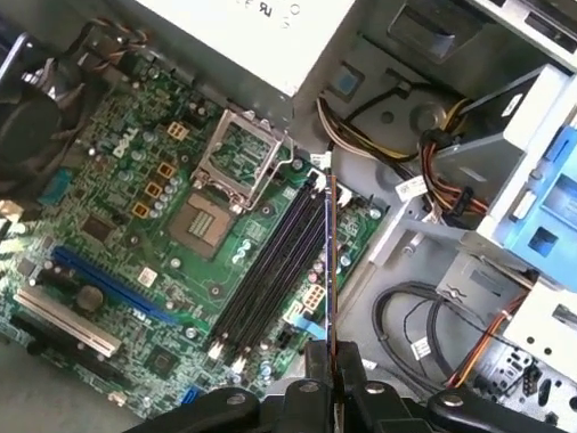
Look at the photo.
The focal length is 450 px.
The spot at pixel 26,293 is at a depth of 34 centimetres.
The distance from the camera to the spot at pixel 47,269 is 35 centimetres.
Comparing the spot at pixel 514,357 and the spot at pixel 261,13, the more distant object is the spot at pixel 514,357.
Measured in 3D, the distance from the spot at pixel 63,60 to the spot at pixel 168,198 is 13 centimetres.
